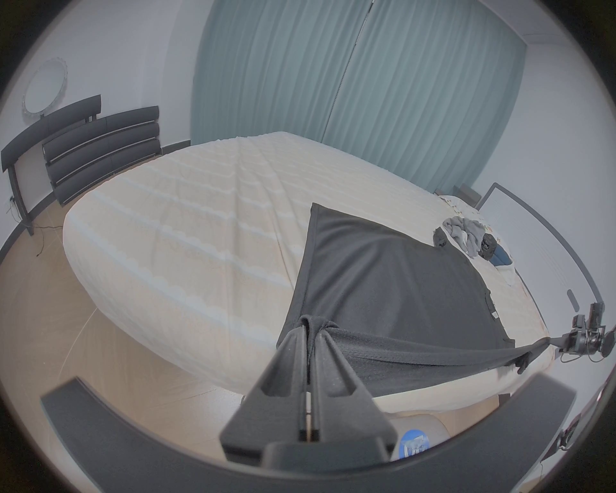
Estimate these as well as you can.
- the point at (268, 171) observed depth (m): 0.46
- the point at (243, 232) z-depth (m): 0.26
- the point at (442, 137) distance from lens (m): 1.15
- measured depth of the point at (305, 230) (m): 0.31
